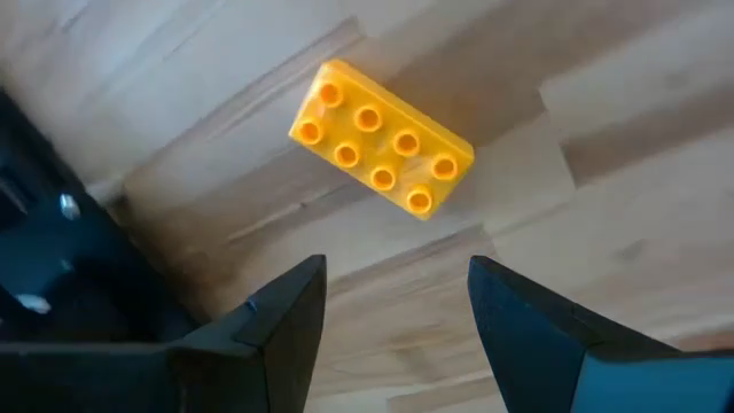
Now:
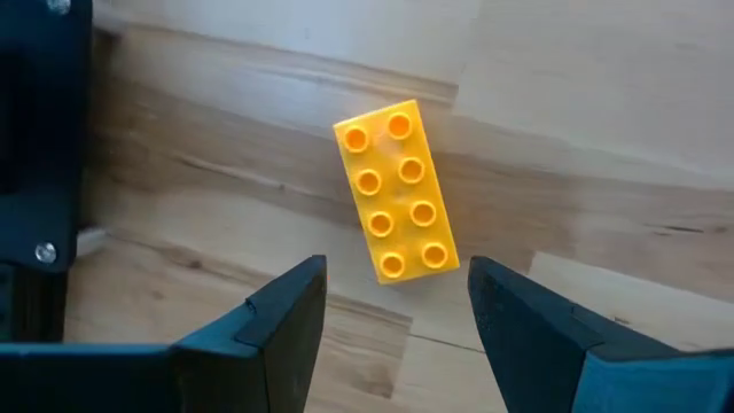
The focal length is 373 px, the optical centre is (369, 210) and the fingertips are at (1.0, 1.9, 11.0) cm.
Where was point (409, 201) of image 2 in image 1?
[389, 143]
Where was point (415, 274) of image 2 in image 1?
[444, 193]
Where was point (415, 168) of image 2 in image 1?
[370, 114]
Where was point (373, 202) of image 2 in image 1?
[364, 166]
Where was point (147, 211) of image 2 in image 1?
[240, 292]
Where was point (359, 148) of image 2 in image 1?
[318, 136]
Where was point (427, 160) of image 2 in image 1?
[374, 99]
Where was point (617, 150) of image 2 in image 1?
out of view
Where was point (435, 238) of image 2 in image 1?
[434, 153]
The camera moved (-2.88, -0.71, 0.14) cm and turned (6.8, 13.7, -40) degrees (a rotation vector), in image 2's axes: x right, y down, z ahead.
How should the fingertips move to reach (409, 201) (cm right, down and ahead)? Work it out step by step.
In image 1: (389, 143)
Lens distortion: small
With the camera's turn undone = (389, 143) rotated by (-6.8, -13.7, 40) degrees = (330, 183)
Parallax in x = 330 − 409 = -79 px
Pixels from centre = 330 − 369 = -39 px
Depth = (focal length × move right − pixels from centre × move ahead) / parallax = (373 × (-2.88) − (-39) × 0.14) / (-79) = (-1074.24 − (-5.46)) / (-79) = -1068.78 / (-79) = 13.5 cm
Right of the camera = (x − centre x) × depth / focal length = (409 − 369) × 13.5 / 373 = 1.4 cm
Down from the camera = (y − centre y) × depth / focal length = (201 − 210) × 13.5 / 373 = -0.3 cm
From the fingertips = (right, down, depth) − fingertips = (1.4, -0.3, 13.5) − (1.0, 1.9, 11.0) = (0.4, -2.2, 2.5) cm
Between the fingers? no
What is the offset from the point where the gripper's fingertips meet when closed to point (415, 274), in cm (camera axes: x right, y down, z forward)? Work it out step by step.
In image 1: (444, 193)
Lens distortion: small
With the camera's turn undone = (444, 193) rotated by (-6.8, -13.7, 40) degrees = (340, 256)
Parallax in x = 340 − 415 = -75 px
Pixels from centre = 340 − 369 = -29 px
Depth = (focal length × move right − pixels from centre × move ahead) / parallax = (373 × (-2.88) − (-29) × 0.14) / (-75) = (-1074.24 − (-4.06)) / (-75) = -1070.18 / (-75) = 14.3 cm
Right of the camera = (x − centre x) × depth / focal length = (415 − 369) × 14.3 / 373 = 1.8 cm
Down from the camera = (y − centre y) × depth / focal length = (274 − 210) × 14.3 / 373 = 2.5 cm
From the fingertips = (right, down, depth) − fingertips = (1.8, 2.5, 14.3) − (1.0, 1.9, 11.0) = (0.8, 0.6, 3.3) cm
Between the fingers? no
